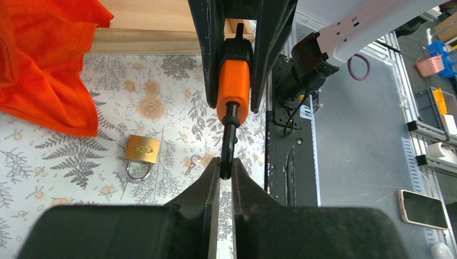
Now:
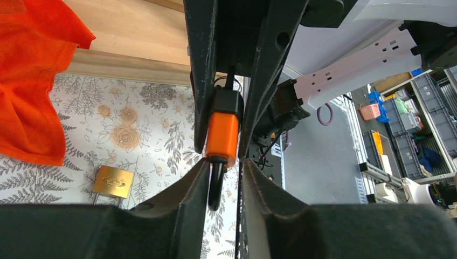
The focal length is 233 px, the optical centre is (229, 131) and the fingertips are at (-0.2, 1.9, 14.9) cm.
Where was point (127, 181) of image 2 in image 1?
[155, 148]
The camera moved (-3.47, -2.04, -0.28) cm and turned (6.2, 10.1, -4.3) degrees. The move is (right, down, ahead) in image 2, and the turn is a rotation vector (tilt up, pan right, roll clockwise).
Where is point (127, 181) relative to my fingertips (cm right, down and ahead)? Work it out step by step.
In image 1: (155, 148)
Lens distortion: small
Corrected for the turn = (155, 148) rotated by (-6.2, -10.1, 4.3) degrees = (103, 168)
Shift in x = 103 - 127 = -24 px
Pixels from centre = 103 - 229 = -126 px
Depth = (focal length · move right - pixels from centre · move ahead) / shift = (233 · (-3.47) - (-126) · (-0.28)) / (-24) = (-808.51 - 35.28) / (-24) = -843.79 / (-24) = 35.2 cm
Right of the camera = (x - centre x) · depth / focal length = (127 - 229) · 35.2 / 233 = -15.4 cm
Down from the camera = (y - centre y) · depth / focal length = (181 - 131) · 35.2 / 233 = 7.6 cm
From the fingertips = (right, down, depth) - fingertips = (-15.4, 7.6, 35.2) - (-0.2, 1.9, 14.9) = (-15.2, 5.7, 20.3) cm
Between the fingers? no
